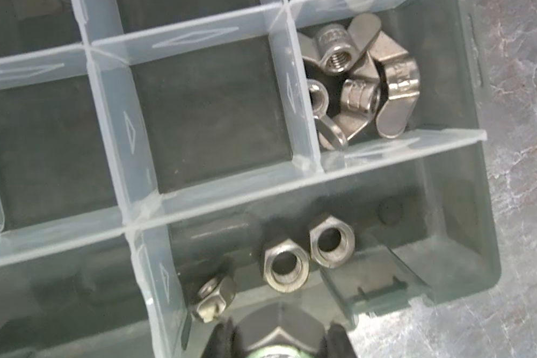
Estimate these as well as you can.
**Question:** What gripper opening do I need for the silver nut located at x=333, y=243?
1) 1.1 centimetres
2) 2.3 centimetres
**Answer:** 2

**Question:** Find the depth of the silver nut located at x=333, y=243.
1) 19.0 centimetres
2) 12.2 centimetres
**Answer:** 1

